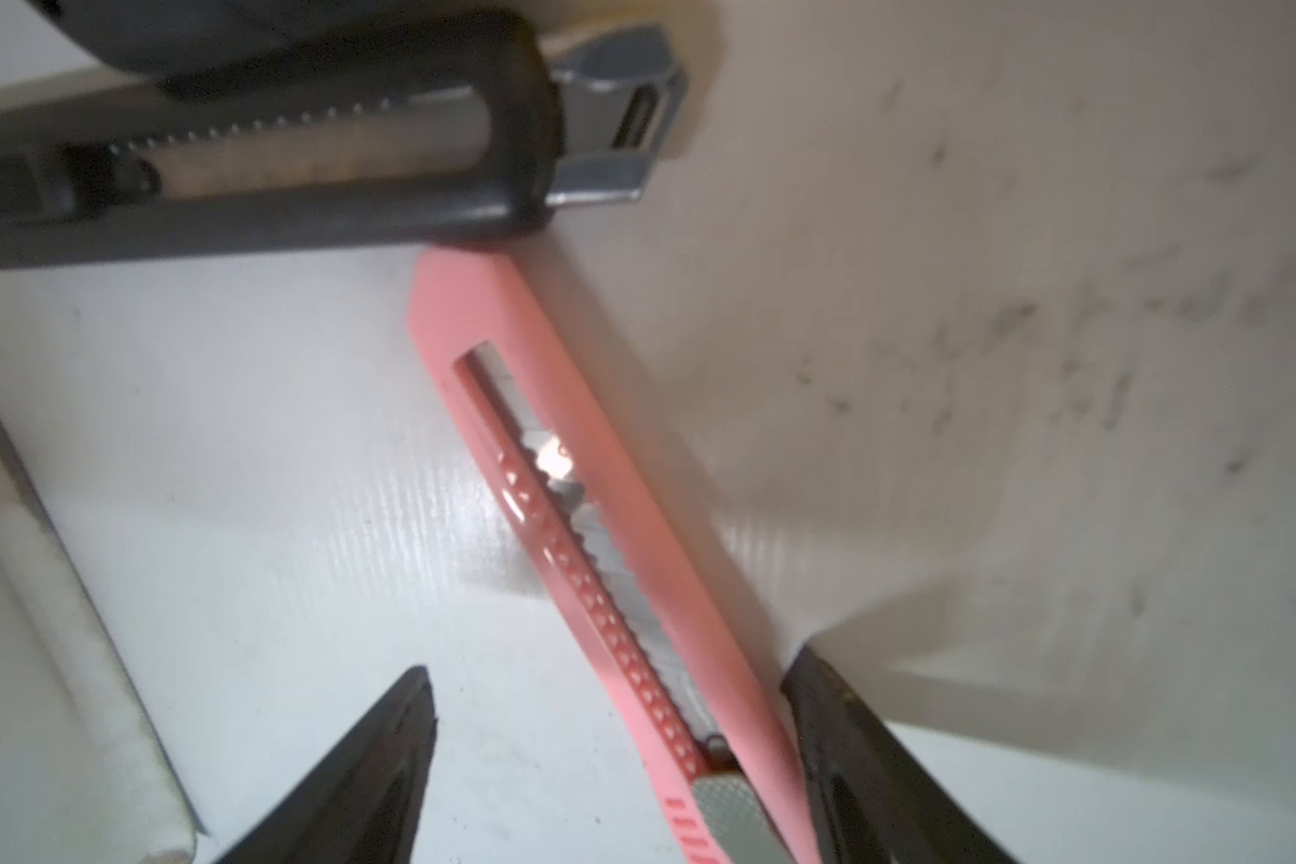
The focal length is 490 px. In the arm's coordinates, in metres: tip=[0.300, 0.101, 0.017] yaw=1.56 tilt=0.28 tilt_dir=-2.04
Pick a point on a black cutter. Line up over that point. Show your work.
Black cutter: at (237, 173)
Going straight down, the gripper lands at: (606, 685)
Error right in the image ≈ -0.068 m
Error up in the image ≈ 0.089 m
Image right, in the arm's axes = (cos(yaw), sin(yaw)) = (cos(1.56), sin(1.56)) = (0.011, 1.000)
Image up, in the arm's axes = (-sin(yaw), cos(yaw)) = (-1.000, 0.011)
Move = error right × image right + error up × image up = -0.068 × (0.011, 1.000) + 0.089 × (-1.000, 0.011) = (-0.090, -0.067) m
Target = tip + move = (0.300, 0.101) + (-0.090, -0.067) = (0.210, 0.034) m
Length of the move = √((-0.090)² + (-0.067)²) = 0.112 m
Already lined up (within 0.02 m)? 0.112 ≥ 0.02, so no
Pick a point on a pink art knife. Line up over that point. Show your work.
Pink art knife: at (579, 519)
Going straight down, the gripper lands at: (606, 685)
Error right in the image ≈ -0.007 m
Error up in the image ≈ 0.032 m
Image right, in the arm's axes = (cos(yaw), sin(yaw)) = (cos(1.56), sin(1.56)) = (0.011, 1.000)
Image up, in the arm's axes = (-sin(yaw), cos(yaw)) = (-1.000, 0.011)
Move = error right × image right + error up × image up = -0.007 × (0.011, 1.000) + 0.032 × (-1.000, 0.011) = (-0.032, -0.007) m
Target = tip + move = (0.300, 0.101) + (-0.032, -0.007) = (0.268, 0.094) m
Length of the move = √((-0.032)² + (-0.007)²) = 0.033 m
Already lined up (within 0.02 m)? 0.033 ≥ 0.02, so no
